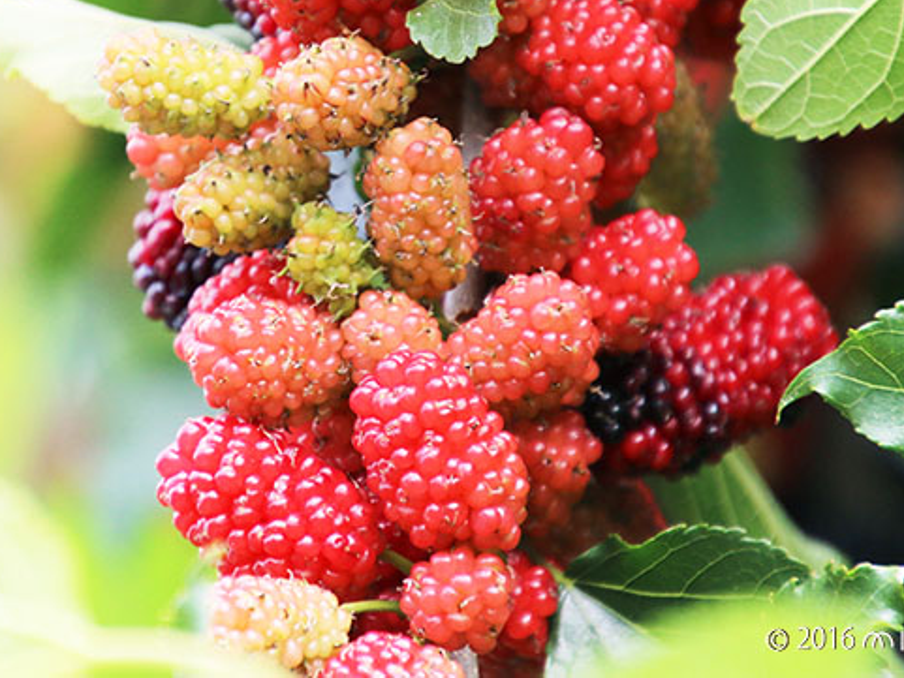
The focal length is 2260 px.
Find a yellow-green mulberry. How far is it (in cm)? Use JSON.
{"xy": [185, 85], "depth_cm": 22.8}
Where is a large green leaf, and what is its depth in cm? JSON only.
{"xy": [707, 575], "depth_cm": 22.9}
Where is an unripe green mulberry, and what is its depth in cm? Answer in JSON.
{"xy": [420, 209], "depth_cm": 22.7}
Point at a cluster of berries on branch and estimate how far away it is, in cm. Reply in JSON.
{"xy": [438, 243], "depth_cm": 23.1}
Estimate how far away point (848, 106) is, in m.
0.237
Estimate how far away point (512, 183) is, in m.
0.234
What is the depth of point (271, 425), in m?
0.234
